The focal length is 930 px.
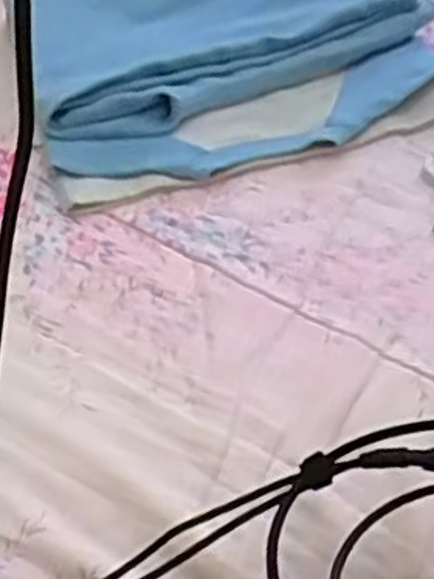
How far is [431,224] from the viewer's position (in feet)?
2.28

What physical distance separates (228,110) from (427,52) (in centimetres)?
17.9

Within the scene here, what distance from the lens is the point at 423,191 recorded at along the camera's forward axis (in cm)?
72.1

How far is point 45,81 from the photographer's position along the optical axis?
2.308ft

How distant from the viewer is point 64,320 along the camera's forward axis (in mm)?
628

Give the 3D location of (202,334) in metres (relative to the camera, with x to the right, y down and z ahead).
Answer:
(-0.010, 0.030, 0.628)

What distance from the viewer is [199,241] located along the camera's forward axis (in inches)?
26.60

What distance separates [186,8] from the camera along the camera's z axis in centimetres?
78.4

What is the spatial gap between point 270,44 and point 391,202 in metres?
0.16

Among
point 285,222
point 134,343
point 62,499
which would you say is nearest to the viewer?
point 62,499

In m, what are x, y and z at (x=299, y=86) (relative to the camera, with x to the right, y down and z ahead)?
(0.063, -0.157, 0.758)

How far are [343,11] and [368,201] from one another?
172 mm

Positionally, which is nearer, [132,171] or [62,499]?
[62,499]

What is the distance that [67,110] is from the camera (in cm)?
70.3

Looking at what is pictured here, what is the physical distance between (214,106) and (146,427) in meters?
0.28

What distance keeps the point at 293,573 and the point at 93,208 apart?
30.0 centimetres

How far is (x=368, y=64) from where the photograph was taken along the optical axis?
2.538 feet

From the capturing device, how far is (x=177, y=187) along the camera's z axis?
2.310 feet

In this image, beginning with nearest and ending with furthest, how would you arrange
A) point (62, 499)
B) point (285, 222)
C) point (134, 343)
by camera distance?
point (62, 499), point (134, 343), point (285, 222)

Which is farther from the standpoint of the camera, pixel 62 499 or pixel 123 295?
pixel 123 295

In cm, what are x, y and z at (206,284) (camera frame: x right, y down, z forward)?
(-0.7, -0.3, 65.3)

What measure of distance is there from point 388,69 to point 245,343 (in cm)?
27.8
